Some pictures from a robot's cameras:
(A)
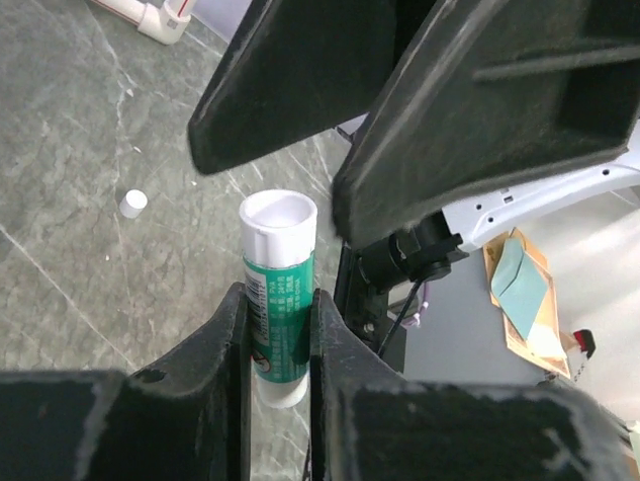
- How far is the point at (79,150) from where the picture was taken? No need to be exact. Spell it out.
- forty-one centimetres
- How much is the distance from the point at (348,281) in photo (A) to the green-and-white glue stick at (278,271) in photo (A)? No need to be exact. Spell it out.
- forty-six centimetres
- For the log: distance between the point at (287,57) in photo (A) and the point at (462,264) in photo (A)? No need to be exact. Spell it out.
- seventy-four centimetres
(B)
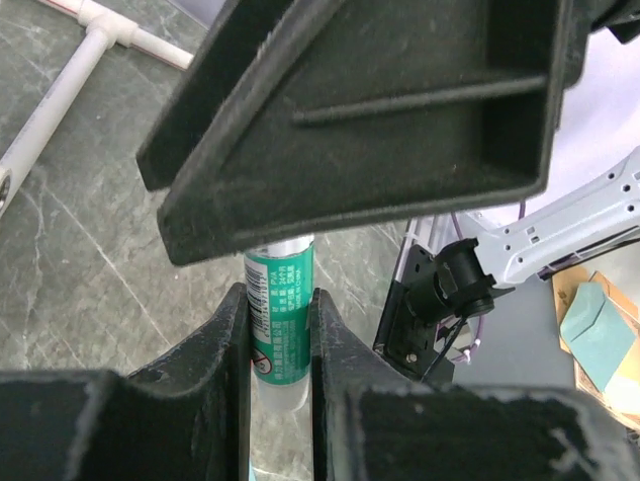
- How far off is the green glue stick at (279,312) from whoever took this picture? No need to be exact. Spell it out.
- twelve centimetres
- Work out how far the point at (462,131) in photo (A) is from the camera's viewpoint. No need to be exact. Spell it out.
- eight centimetres
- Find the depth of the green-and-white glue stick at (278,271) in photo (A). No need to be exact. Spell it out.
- eleven centimetres
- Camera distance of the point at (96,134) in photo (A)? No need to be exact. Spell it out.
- forty-two centimetres
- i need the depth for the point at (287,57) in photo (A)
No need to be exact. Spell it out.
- eleven centimetres
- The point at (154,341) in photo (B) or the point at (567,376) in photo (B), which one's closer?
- the point at (154,341) in photo (B)
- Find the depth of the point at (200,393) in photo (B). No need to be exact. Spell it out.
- six centimetres
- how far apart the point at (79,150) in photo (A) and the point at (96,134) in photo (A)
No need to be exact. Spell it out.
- three centimetres
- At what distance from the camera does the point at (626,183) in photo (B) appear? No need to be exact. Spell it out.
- forty centimetres
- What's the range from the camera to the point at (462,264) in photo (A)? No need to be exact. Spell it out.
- seventy-nine centimetres
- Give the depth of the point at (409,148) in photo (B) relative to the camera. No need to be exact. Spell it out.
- ten centimetres
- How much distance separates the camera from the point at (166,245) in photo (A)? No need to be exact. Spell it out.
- forty-two centimetres
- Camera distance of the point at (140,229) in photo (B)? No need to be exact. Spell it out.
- forty-seven centimetres
